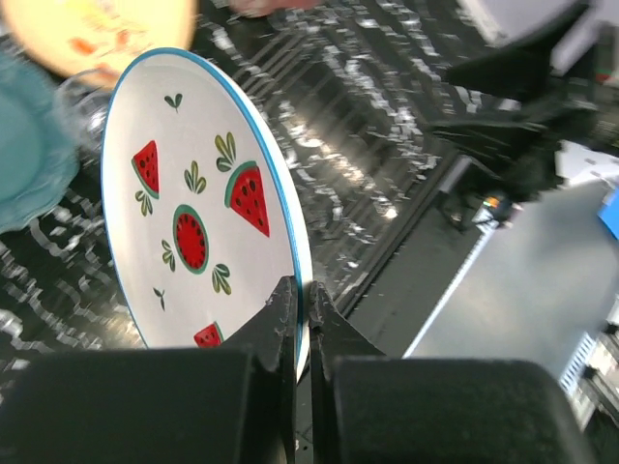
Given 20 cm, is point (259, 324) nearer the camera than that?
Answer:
Yes
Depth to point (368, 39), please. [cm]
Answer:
59
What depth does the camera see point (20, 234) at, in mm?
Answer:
421
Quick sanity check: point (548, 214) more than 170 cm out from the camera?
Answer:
No
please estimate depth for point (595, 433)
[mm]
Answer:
782
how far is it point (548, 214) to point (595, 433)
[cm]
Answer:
48
